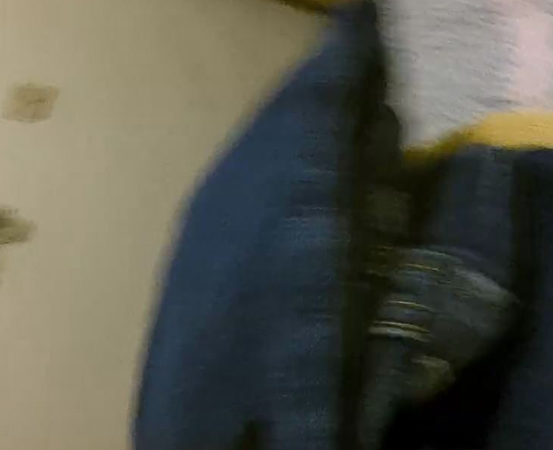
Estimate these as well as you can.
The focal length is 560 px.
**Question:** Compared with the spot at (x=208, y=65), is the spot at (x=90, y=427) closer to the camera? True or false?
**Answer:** true

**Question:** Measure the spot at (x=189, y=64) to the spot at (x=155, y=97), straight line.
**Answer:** 11.0 cm

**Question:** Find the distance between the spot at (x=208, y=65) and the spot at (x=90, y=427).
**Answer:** 79.5 cm

